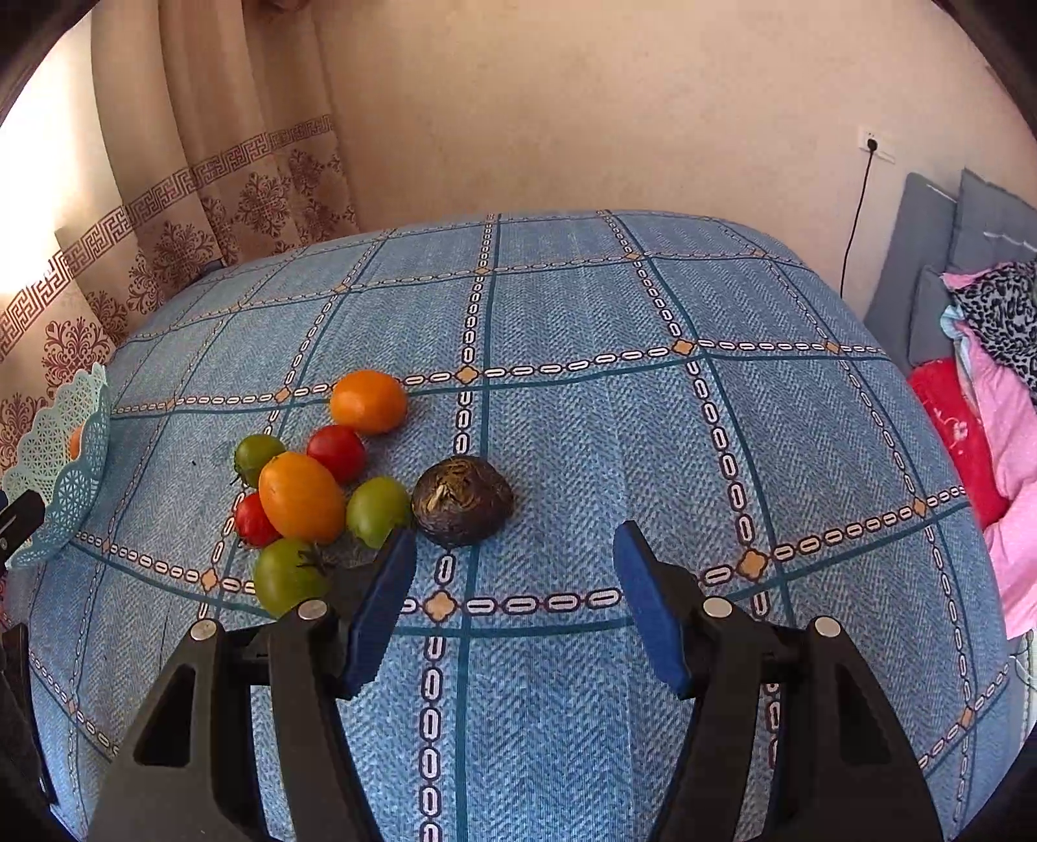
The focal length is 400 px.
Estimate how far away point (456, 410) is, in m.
0.21
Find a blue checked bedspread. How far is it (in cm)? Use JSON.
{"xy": [660, 370], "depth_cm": 21.0}
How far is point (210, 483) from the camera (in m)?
0.19
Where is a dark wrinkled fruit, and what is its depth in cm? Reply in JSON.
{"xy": [462, 501], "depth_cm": 15.0}
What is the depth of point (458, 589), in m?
0.15
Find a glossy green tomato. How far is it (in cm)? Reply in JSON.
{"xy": [257, 448], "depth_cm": 17.4}
